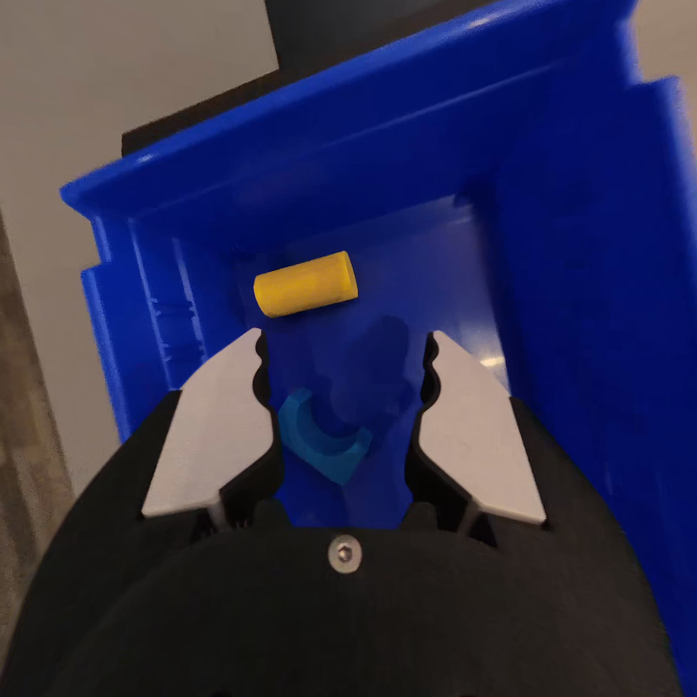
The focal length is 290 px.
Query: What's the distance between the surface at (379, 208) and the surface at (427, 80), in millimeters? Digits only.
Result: 83
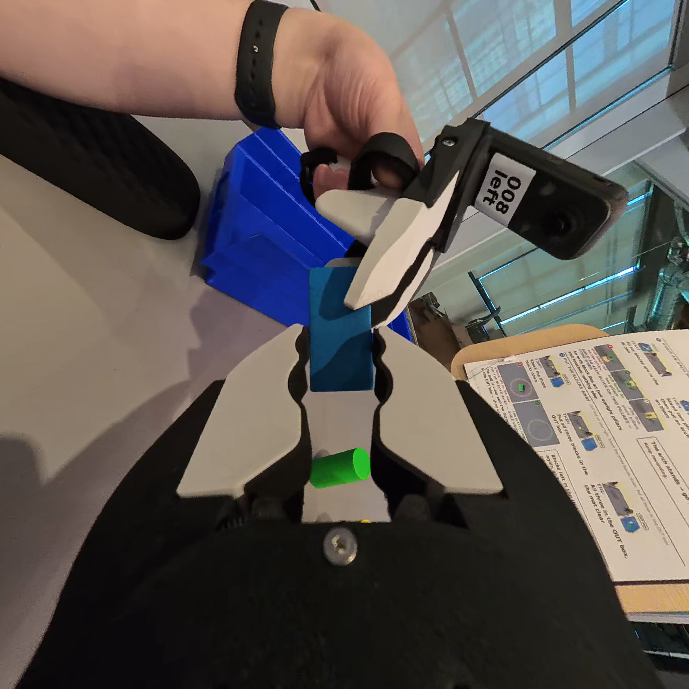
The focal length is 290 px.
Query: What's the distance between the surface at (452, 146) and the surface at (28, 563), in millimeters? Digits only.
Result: 292
